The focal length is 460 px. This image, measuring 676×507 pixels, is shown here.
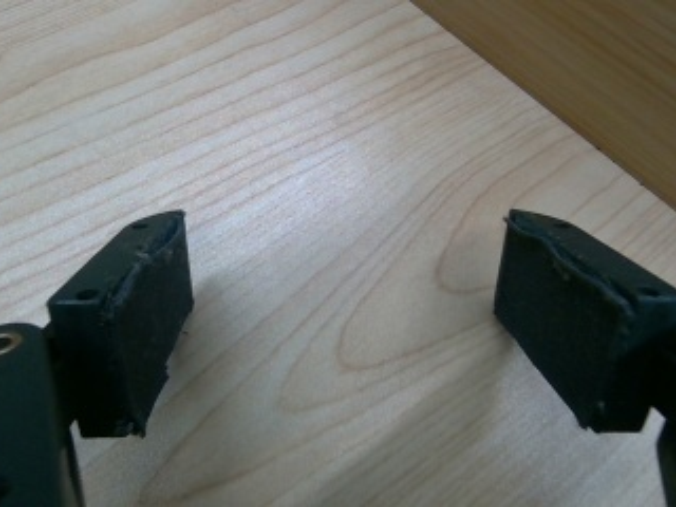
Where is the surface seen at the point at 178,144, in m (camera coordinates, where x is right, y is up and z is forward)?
(-0.042, 0.029, 0.119)

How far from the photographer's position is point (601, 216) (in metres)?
0.120

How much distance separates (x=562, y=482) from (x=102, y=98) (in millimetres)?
145

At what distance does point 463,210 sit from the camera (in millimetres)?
118

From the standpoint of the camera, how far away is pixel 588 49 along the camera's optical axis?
4.55 inches

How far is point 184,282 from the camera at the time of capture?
0.087 meters

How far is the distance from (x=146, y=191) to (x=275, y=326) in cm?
4.8

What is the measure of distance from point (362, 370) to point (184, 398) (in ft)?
0.122

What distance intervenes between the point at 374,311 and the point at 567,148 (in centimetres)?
7.3

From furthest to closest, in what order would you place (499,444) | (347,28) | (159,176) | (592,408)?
1. (347,28)
2. (159,176)
3. (499,444)
4. (592,408)

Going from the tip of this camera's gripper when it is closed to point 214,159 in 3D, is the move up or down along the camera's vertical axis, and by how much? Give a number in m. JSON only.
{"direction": "up", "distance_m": 0.020}

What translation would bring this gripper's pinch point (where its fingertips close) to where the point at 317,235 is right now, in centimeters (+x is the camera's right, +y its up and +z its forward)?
(-0.4, 0.0, 0.3)

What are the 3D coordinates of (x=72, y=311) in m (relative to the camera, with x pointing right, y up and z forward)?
(-0.035, -0.008, 0.059)

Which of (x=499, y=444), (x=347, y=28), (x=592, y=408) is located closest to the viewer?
(x=592, y=408)

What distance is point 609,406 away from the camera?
0.071 meters

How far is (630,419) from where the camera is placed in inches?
2.83

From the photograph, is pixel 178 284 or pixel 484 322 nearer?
pixel 178 284

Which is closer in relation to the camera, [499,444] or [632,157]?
[499,444]

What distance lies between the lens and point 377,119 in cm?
12.8

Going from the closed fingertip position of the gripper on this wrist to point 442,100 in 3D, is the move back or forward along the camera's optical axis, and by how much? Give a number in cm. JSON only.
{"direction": "forward", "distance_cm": 2.5}

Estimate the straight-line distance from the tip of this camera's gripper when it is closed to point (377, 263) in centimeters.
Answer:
1.2

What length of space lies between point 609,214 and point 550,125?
1.18 inches

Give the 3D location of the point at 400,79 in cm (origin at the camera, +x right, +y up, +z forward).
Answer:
(1.8, 5.1, 13.6)

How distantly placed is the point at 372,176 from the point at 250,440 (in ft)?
0.229

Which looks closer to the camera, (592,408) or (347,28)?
(592,408)

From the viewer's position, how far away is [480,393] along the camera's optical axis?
9.8cm

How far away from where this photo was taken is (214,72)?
0.132 metres
